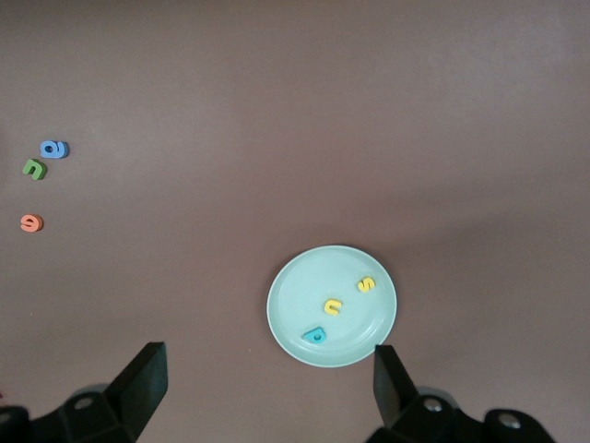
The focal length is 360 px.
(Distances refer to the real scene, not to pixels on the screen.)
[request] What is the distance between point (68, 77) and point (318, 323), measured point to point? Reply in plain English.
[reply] That's roughly 50.7 centimetres.
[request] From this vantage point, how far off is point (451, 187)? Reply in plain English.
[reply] It's roughly 53.3 centimetres from the lens.
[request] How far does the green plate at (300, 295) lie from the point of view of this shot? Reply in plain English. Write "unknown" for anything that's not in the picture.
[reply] Somewhere near 55.5 centimetres.
